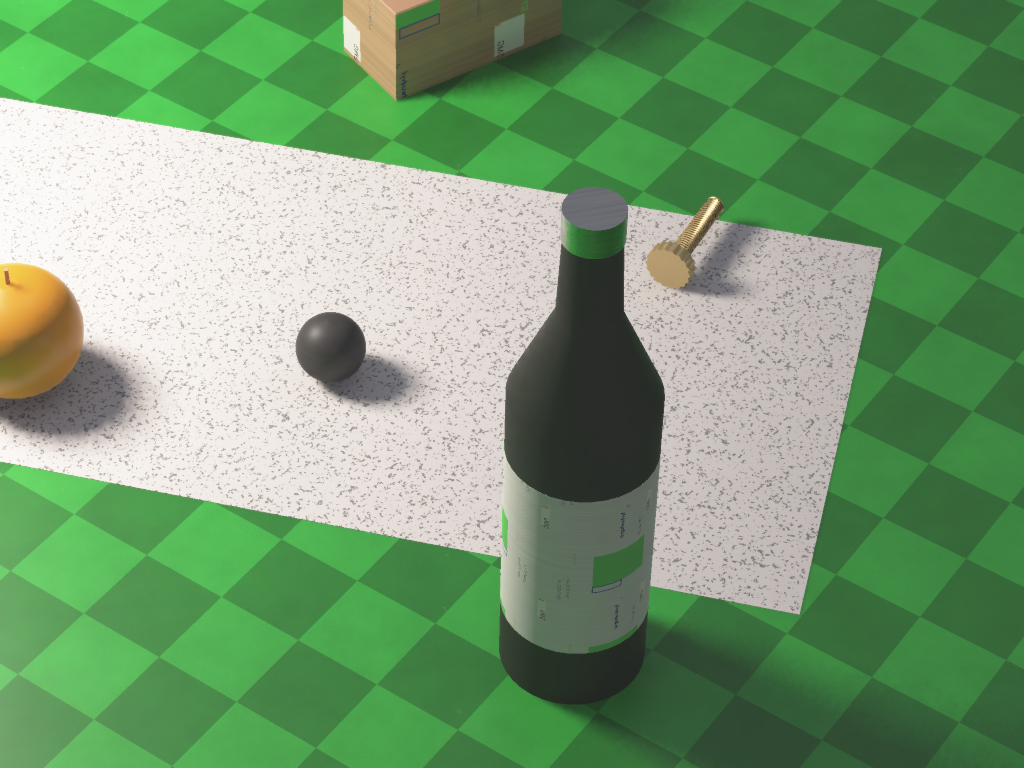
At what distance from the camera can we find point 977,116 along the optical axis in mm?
1824

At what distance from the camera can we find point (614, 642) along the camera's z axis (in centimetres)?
144.7

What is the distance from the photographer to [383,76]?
1824mm

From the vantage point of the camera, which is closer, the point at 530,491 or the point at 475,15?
the point at 530,491

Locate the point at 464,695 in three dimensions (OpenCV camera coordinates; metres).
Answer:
(-0.024, 0.160, 1.476)

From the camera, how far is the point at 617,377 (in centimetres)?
133.5

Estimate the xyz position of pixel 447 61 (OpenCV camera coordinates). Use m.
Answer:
(-0.041, -0.205, 1.828)

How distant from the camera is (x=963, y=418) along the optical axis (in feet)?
5.342

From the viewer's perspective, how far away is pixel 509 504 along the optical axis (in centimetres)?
140.2

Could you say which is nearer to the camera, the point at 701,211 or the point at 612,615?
the point at 612,615

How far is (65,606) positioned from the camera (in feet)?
4.967

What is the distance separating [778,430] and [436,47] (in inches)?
14.43

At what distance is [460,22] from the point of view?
181.4cm

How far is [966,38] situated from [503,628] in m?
0.619

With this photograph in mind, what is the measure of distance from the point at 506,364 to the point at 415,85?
0.254 m

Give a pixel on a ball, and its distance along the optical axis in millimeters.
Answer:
[330, 347], 1610 millimeters

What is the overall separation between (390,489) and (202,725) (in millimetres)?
189

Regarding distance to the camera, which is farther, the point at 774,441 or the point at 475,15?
the point at 475,15
